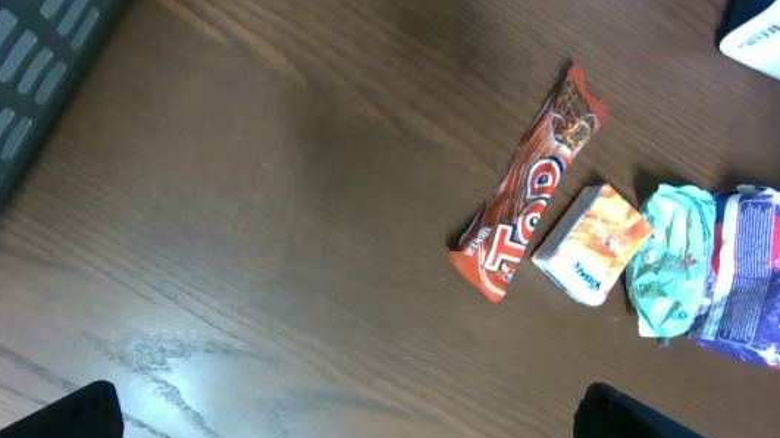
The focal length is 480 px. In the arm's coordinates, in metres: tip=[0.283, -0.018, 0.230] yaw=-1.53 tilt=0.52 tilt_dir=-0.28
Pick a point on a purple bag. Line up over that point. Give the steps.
Purple bag: pixel (752, 325)
Where the gripper would land: (284, 300)
Gap right in the picture ≈ 0.312 m
Gap up in the picture ≈ -0.013 m
Picture right, in the arm's axes = (cos(yaw), sin(yaw)) = (cos(-1.53), sin(-1.53)) = (0.041, -0.999)
Picture up, in the arm's axes = (-sin(yaw), cos(yaw)) = (0.999, 0.041)
Move = gap right × picture right + gap up × picture up = 0.312 × (0.041, -0.999) + (-0.013) × (0.999, 0.041) = (0.000, -0.312) m
Goal = tip + move = (0.283, -0.018) + (0.000, -0.312) = (0.283, -0.330) m
Distance to move = √(0.000² + (-0.312)²) = 0.312 m
Already lined up (within 0.02 m)? 0.312 ≥ 0.02, so no
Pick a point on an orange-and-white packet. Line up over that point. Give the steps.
Orange-and-white packet: pixel (488, 253)
Where the gripper would land: (284, 300)
Gap right in the picture ≈ 0.137 m
Gap up in the picture ≈ 0.033 m
Picture right, in the arm's axes = (cos(yaw), sin(yaw)) = (cos(-1.53), sin(-1.53)) = (0.041, -0.999)
Picture up, in the arm's axes = (-sin(yaw), cos(yaw)) = (0.999, 0.041)
Move = gap right × picture right + gap up × picture up = 0.137 × (0.041, -0.999) + 0.033 × (0.999, 0.041) = (0.039, -0.136) m
Goal = tip + move = (0.283, -0.018) + (0.039, -0.136) = (0.322, -0.154) m
Distance to move = √(0.039² + (-0.136)²) = 0.141 m
Already lined up (within 0.02 m)? 0.141 ≥ 0.02, so no
